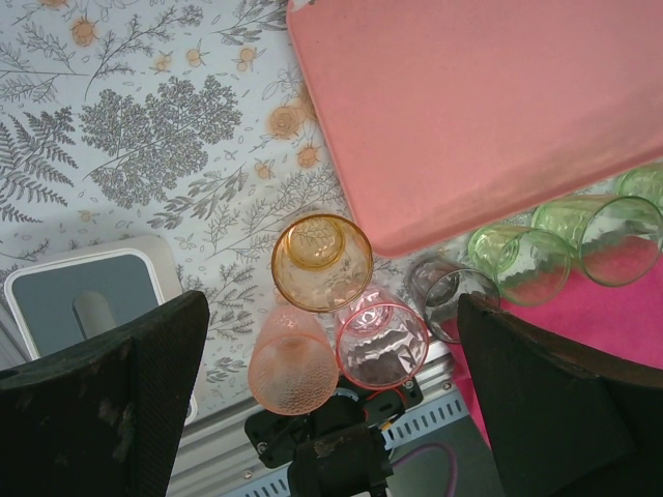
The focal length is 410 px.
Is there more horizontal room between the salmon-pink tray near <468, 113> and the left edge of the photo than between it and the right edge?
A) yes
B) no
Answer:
A
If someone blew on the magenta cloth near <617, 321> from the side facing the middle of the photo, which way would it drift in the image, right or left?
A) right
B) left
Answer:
A
